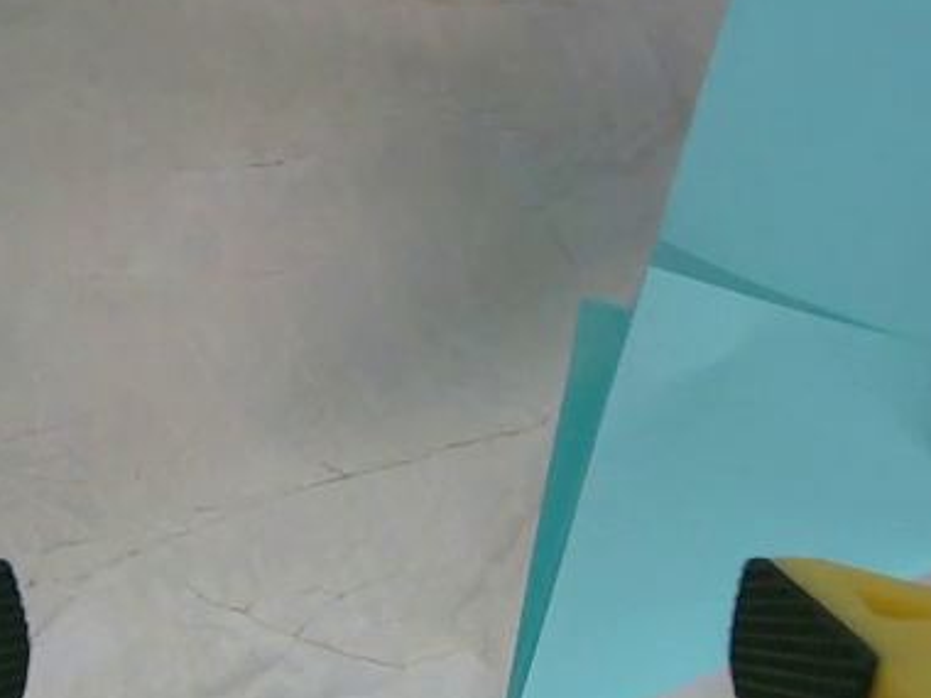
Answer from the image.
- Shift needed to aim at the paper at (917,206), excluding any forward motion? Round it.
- Move 10 cm right and 0 cm up to align with the paper at (917,206).
